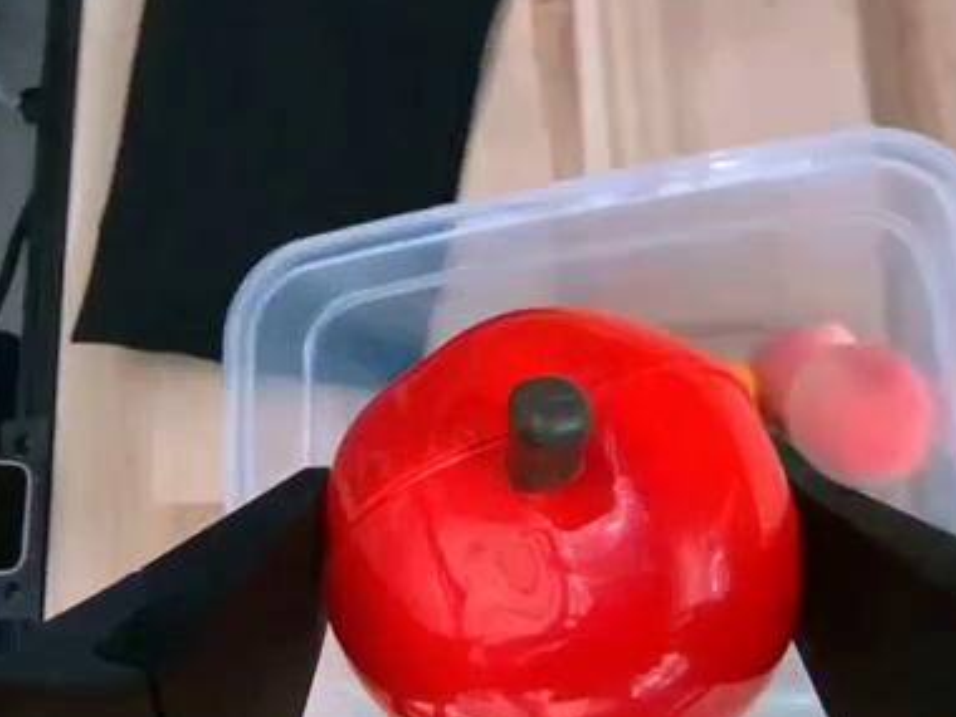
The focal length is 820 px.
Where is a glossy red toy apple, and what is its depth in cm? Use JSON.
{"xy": [557, 537], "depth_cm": 8.0}
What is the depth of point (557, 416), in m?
0.074
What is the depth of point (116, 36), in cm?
36.3
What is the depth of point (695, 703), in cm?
8.1
